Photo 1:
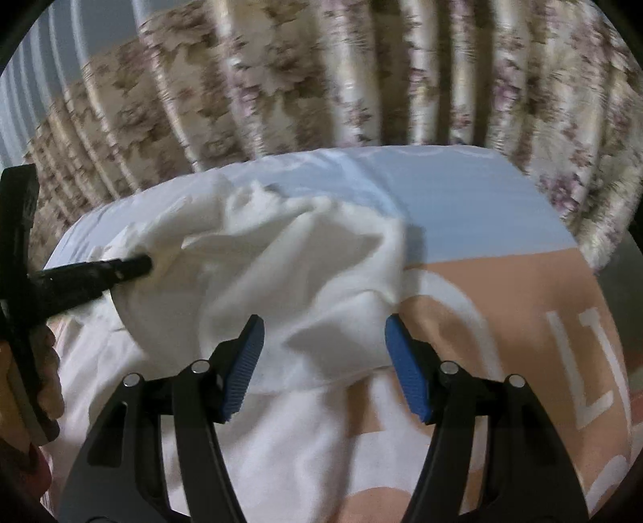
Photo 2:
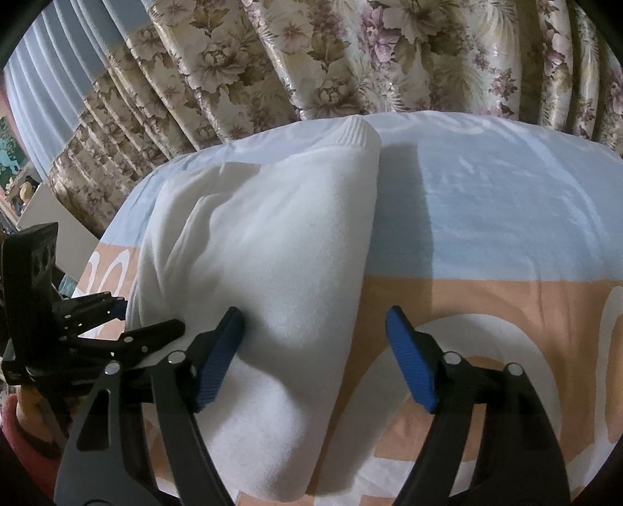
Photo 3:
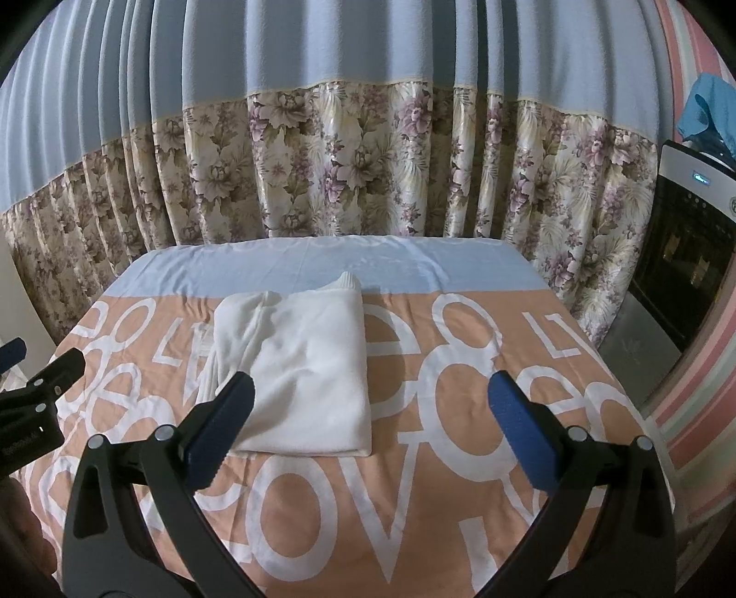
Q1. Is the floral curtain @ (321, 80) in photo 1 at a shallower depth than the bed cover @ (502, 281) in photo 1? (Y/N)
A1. N

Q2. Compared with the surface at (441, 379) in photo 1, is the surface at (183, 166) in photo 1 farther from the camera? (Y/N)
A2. Y

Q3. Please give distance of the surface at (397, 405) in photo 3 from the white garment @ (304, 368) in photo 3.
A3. about 113 mm

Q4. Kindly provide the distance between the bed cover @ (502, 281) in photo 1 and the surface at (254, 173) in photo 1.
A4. about 343 mm

